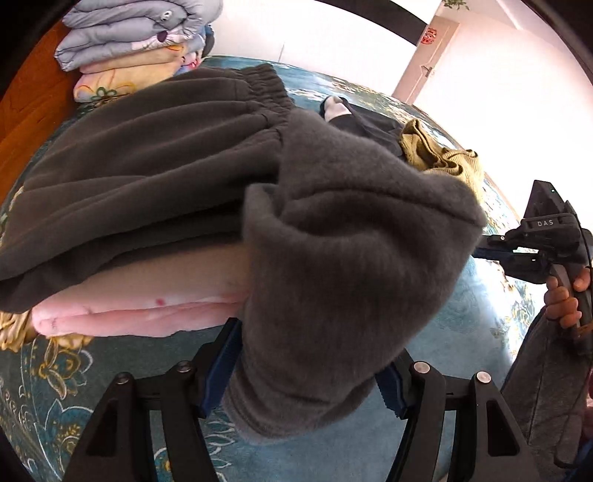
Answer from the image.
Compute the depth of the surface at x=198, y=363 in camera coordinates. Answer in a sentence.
In camera coordinates, the surface at x=198, y=363 has a depth of 7.4 cm.

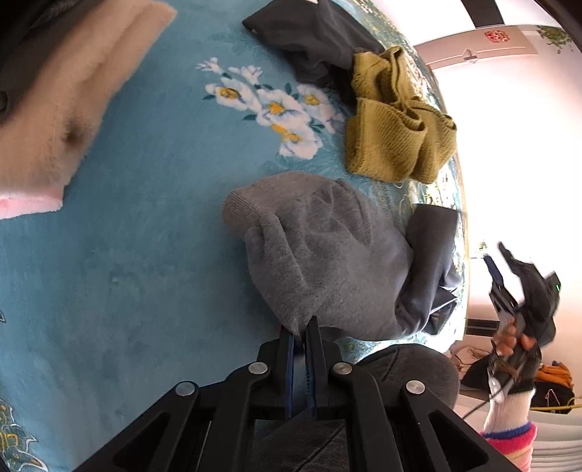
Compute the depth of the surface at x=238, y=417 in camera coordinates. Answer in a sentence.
In camera coordinates, the surface at x=238, y=417 has a depth of 4.8 cm.

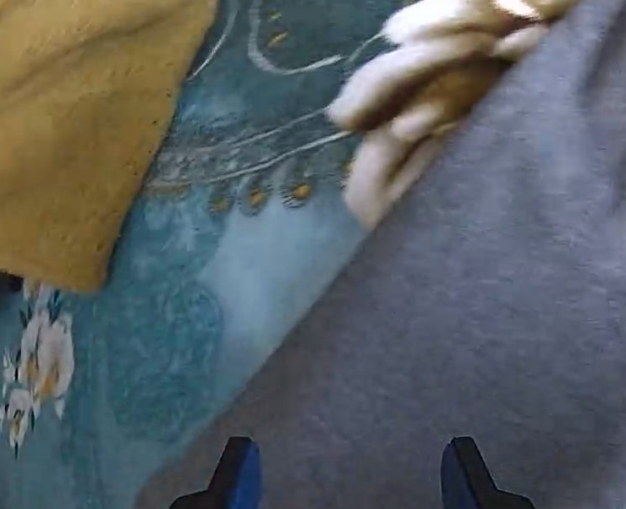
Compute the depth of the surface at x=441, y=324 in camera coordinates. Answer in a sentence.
In camera coordinates, the surface at x=441, y=324 has a depth of 16.7 cm.

